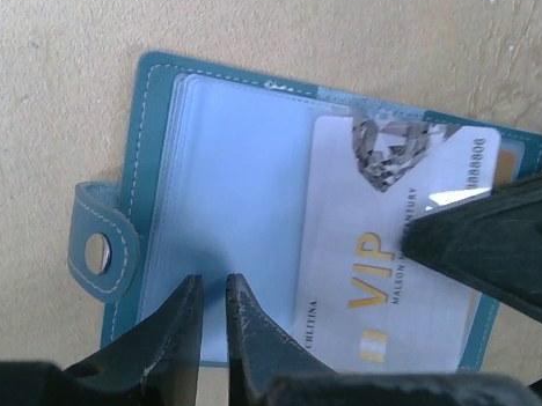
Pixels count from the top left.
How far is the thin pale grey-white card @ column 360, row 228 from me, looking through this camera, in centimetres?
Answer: Depth: 15.4 centimetres.
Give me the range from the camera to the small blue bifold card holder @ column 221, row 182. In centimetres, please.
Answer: The depth is 14.0 centimetres.
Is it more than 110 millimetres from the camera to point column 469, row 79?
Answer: yep
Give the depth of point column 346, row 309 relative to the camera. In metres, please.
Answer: Around 0.162 metres.
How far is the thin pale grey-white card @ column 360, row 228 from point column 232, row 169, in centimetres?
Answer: They're about 4.8 centimetres apart.
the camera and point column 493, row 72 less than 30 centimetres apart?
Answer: yep
